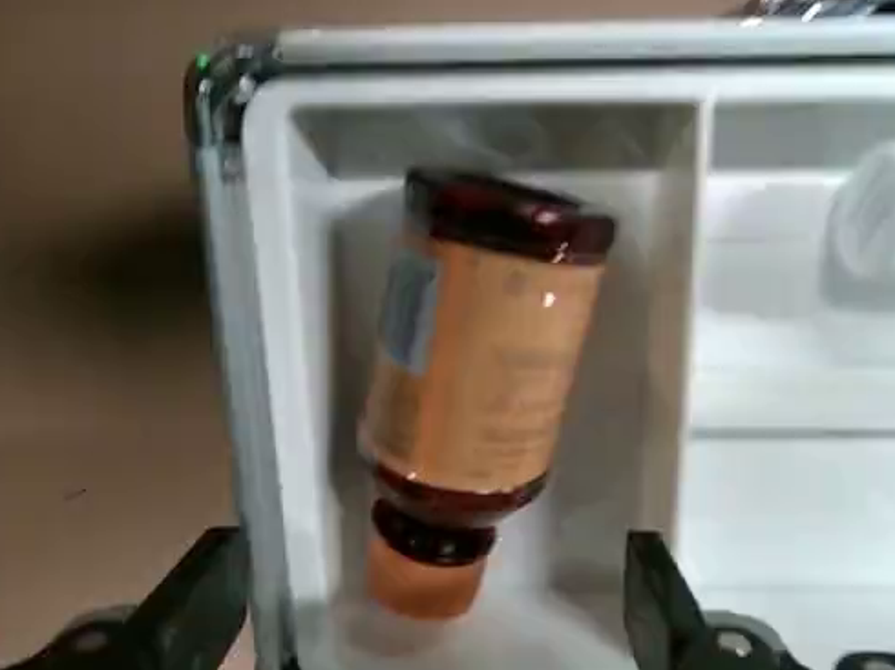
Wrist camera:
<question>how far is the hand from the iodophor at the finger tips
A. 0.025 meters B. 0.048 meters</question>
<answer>B.</answer>
